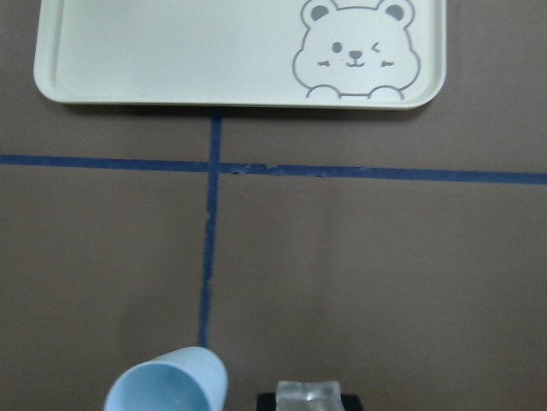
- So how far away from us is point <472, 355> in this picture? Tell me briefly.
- I'd estimate 0.33m.
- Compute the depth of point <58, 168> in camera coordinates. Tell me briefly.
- About 0.38m from the camera.
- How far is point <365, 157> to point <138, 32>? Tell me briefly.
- It comes to 0.25m.
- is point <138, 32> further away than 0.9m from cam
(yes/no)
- No.
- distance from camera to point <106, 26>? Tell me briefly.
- 0.39m or so.
